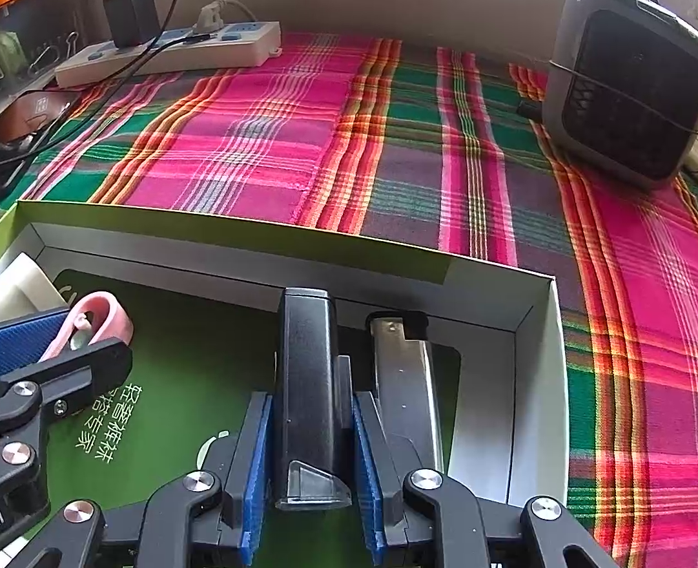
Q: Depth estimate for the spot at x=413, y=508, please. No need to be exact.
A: Around 7 cm.
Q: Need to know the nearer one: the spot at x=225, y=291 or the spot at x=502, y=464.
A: The spot at x=502, y=464, by the look of it.
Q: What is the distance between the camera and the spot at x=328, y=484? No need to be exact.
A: 9 cm or so.
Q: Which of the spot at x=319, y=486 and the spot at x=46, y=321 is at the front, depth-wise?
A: Closer: the spot at x=319, y=486
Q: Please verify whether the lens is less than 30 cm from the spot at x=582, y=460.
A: Yes.
